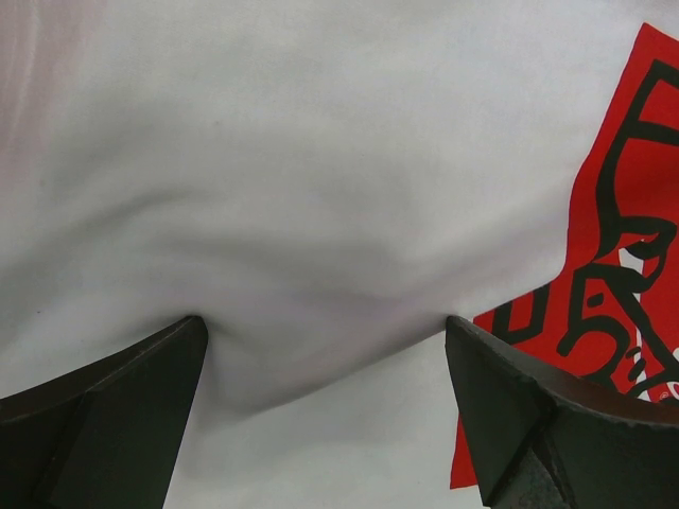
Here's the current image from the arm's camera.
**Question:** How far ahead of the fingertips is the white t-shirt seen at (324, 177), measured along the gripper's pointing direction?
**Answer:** roughly 3.8 cm

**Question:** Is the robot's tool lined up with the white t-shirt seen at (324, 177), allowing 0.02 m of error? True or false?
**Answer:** false

